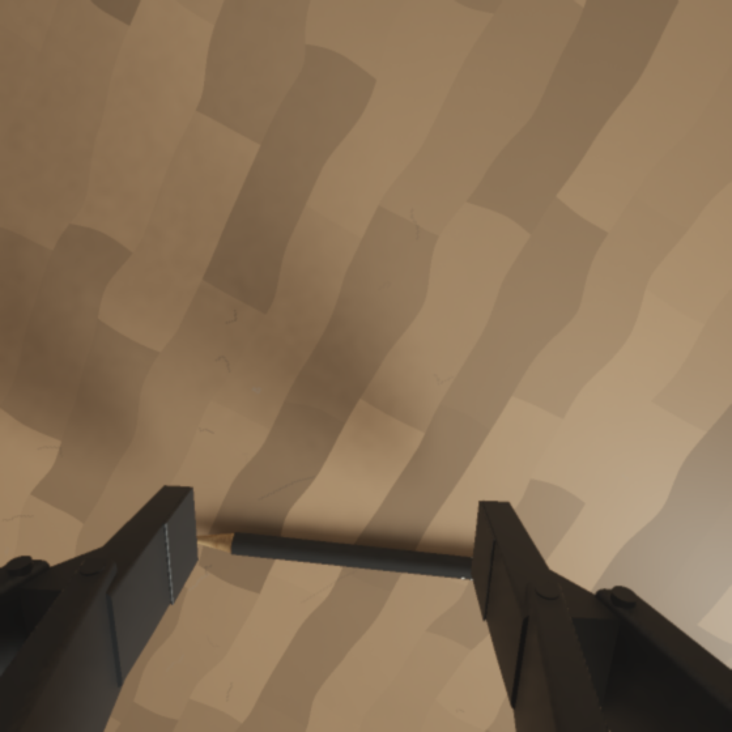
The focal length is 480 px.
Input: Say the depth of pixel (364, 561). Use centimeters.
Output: 15.6
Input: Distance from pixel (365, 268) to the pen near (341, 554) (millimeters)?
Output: 91
